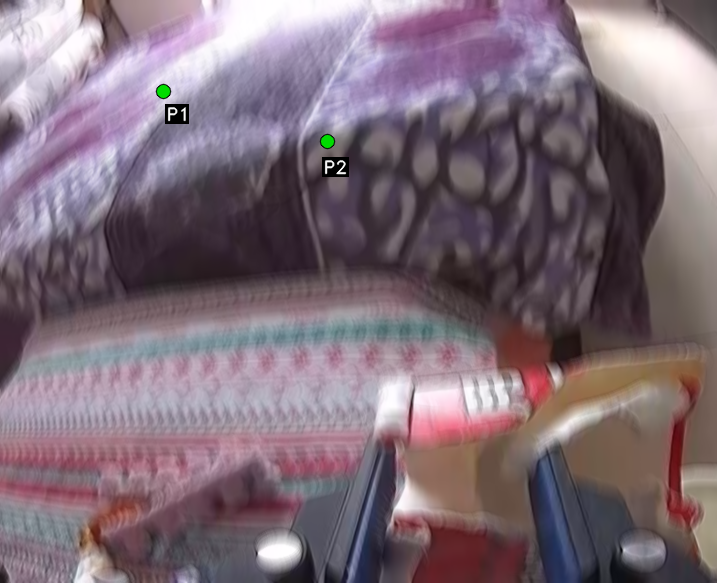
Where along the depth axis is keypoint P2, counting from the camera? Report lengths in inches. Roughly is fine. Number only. 21
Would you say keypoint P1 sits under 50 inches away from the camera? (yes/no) Yes.
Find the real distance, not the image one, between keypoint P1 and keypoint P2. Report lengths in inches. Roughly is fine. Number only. 24
